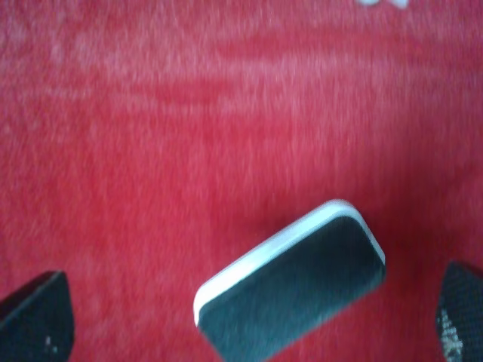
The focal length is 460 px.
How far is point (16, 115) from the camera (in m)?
0.282
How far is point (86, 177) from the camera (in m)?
0.296
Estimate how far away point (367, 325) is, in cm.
34.4
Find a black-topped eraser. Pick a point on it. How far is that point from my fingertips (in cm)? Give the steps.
Where the fingertips would meet: at (257, 294), depth ≈ 12.4 cm
Black-topped eraser: at (294, 286), depth ≈ 29.4 cm
Ahead = object depth - fingertip depth = 29.4 - 12.4 = 17.0 cm
Right of the fingertips ≈ 2.8 cm
Down from the fingertips ≈ 3.6 cm
Total distance = sqrt(ahead^2 + right^2 + down^2) = sqrt(17.0^2 + 2.8^2 + 3.6^2) = 17.6 cm
